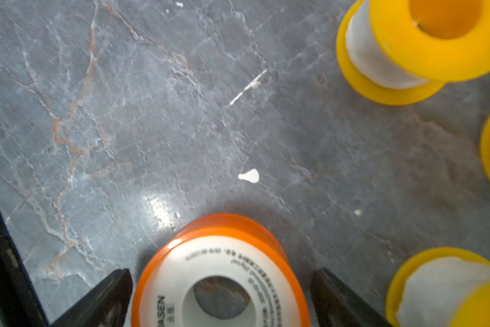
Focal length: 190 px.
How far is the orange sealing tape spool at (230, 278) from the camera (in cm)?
7.7
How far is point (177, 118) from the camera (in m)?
0.107
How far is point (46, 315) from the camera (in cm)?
10.9
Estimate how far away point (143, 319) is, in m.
0.081
